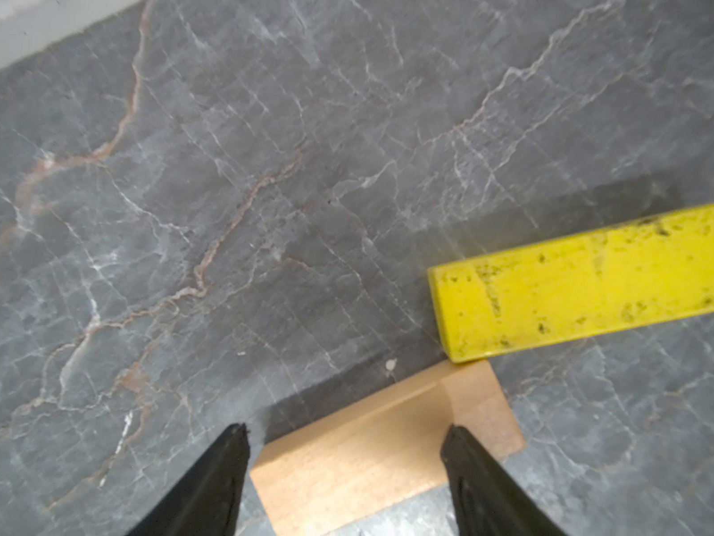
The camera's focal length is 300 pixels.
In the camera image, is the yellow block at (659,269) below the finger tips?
no

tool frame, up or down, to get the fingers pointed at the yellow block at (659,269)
up

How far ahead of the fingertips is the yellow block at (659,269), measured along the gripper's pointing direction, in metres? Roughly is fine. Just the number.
0.02

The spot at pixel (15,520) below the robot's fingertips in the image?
yes

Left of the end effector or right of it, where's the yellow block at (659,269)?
right

